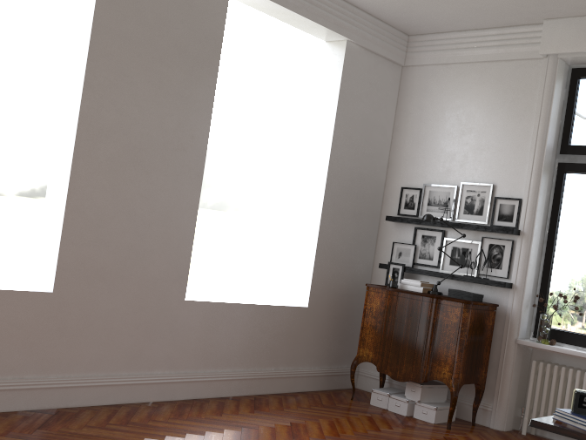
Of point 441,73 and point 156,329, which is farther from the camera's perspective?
point 441,73

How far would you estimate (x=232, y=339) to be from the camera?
715 cm

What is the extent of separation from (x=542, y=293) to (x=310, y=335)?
2.37 meters

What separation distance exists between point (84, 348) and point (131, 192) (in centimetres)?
127

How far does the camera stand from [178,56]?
643cm

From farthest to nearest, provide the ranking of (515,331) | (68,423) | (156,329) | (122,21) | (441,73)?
(441,73) → (515,331) → (156,329) → (122,21) → (68,423)

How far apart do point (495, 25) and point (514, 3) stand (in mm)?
730

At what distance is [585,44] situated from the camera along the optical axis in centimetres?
718

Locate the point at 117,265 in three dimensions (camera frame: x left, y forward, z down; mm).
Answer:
(1400, 6156, 362)

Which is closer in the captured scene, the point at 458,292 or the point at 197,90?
the point at 197,90

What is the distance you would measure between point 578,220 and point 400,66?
104 inches

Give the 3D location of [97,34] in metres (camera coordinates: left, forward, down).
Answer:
(1.46, 5.87, -1.39)

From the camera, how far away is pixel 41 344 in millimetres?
5723

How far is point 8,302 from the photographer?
551 centimetres

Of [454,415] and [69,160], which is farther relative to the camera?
[454,415]

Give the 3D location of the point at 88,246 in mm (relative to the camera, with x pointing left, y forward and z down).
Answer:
(1572, 5949, 202)

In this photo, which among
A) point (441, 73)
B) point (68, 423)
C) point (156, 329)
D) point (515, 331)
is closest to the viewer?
point (68, 423)

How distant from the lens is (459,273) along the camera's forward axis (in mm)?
7877

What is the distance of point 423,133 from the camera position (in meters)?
8.43

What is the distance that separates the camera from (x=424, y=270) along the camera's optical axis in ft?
26.3

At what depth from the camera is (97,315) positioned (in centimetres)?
606

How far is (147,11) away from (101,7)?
42 cm

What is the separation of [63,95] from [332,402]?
3.86 m
